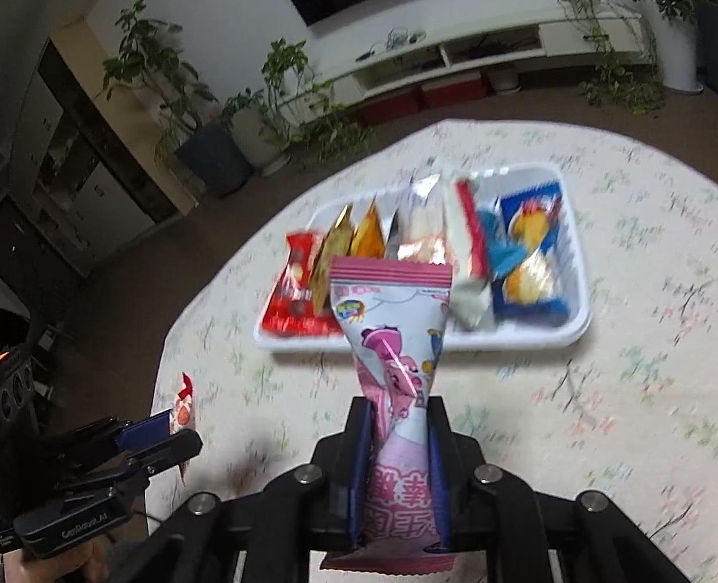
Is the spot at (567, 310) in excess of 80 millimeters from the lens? yep
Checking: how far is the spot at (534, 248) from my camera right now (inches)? The camera is 8.8 inches from the spot at (534, 248).
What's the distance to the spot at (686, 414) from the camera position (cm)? Around 13.0 centimeters.
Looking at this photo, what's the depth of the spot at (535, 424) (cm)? The spot at (535, 424) sits about 18.1 centimeters away.
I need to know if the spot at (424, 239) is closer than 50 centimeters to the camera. yep
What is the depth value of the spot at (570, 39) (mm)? About 1116 millimeters.
